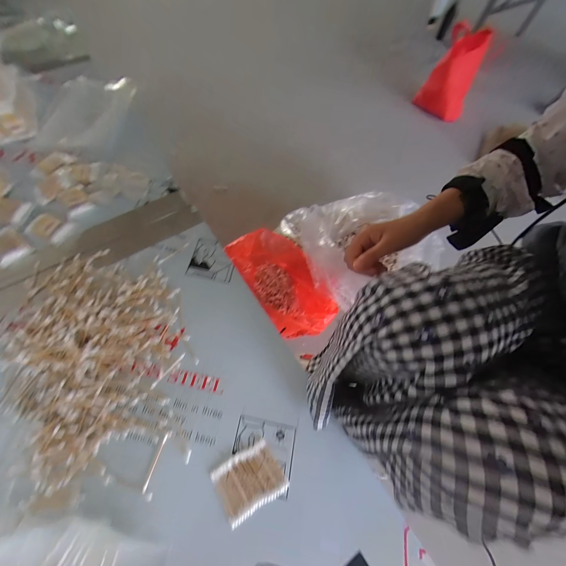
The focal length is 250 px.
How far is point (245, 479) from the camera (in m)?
0.357
